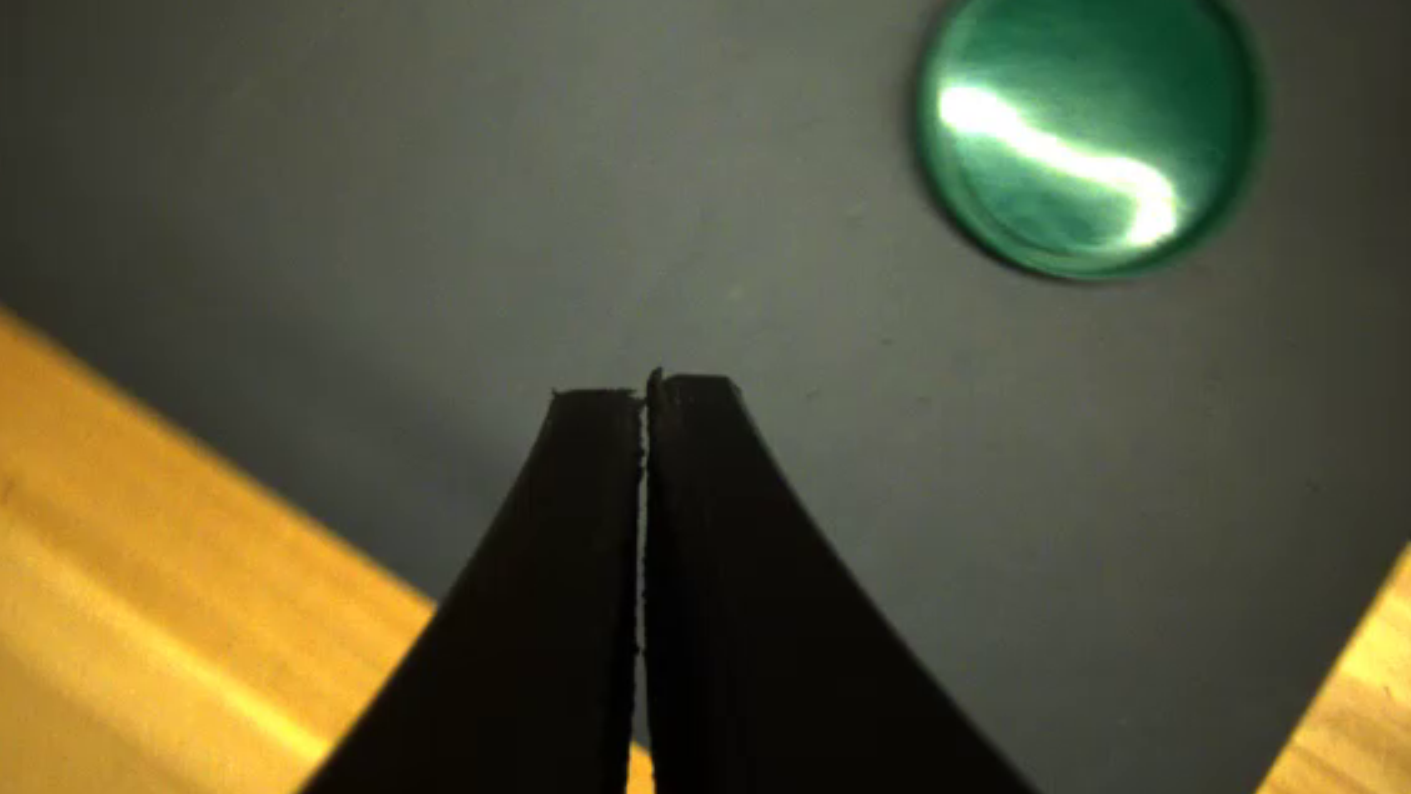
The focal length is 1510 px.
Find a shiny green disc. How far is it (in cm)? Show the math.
Position in the image: (1092, 106)
Edge pixels: (915, 109), (1262, 109)
Span in pixels = 1262 - 915 = 347 px
Physical span ~ 7.8 cm
Distance = focal length * physical span / span in pixels = 1510 * 7.8 / 347 = 33.9 cm
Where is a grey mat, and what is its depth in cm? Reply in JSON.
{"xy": [488, 53], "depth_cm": 33.9}
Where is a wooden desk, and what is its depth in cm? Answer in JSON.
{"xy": [63, 627], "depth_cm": 32.9}
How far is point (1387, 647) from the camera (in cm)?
33.3
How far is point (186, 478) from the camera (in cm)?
33.0
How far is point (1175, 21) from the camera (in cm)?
33.9
